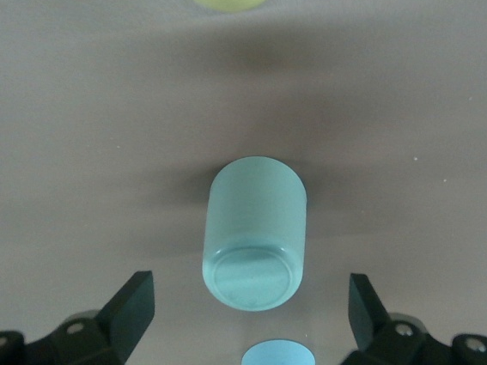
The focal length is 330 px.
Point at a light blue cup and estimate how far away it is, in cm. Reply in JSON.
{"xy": [254, 238], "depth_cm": 17.6}
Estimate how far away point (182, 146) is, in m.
0.239
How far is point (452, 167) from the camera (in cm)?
25.0
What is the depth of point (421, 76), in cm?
22.2
